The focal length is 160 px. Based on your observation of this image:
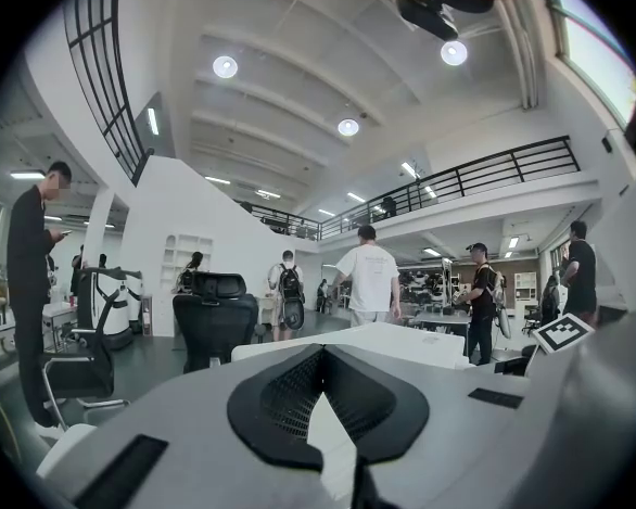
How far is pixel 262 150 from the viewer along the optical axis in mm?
5986

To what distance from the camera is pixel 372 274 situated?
1609 mm

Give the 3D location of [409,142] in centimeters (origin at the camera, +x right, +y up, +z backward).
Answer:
(262.2, 328.2, -388.1)

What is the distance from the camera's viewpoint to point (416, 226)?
11.324 feet

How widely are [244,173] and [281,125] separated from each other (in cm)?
328.9

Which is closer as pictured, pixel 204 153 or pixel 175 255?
pixel 175 255

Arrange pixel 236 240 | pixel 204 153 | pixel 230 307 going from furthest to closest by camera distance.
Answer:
1. pixel 204 153
2. pixel 236 240
3. pixel 230 307

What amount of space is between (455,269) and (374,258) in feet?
25.007

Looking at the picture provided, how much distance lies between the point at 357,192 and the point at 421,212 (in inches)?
190.03

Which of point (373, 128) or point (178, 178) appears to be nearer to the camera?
point (178, 178)

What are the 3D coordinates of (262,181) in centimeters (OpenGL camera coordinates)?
(-289.7, 378.8, -795.9)

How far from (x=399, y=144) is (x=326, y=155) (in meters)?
3.229

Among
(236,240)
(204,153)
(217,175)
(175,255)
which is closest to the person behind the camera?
(175,255)

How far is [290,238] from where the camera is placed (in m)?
6.198

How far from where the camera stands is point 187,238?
293.0 cm

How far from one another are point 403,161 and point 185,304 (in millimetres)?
6915

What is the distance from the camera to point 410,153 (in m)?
4.171

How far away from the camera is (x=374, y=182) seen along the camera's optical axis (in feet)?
22.109

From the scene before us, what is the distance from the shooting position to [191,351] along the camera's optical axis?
831 mm

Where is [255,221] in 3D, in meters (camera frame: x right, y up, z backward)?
(-1.593, 0.840, -4.033)

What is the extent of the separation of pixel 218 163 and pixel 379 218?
7.399 metres

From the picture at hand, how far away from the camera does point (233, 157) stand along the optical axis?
615.5cm

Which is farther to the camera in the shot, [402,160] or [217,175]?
[217,175]
